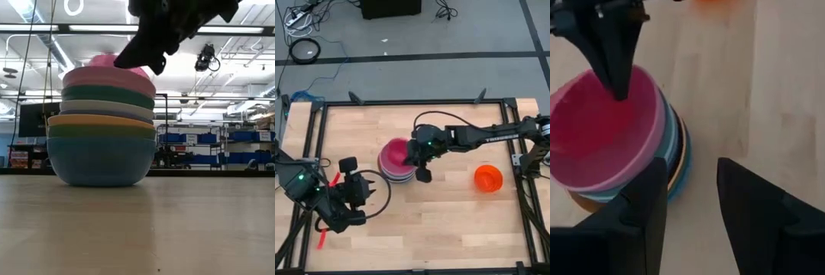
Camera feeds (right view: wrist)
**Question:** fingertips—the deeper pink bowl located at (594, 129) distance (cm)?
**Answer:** 22.1 centimetres

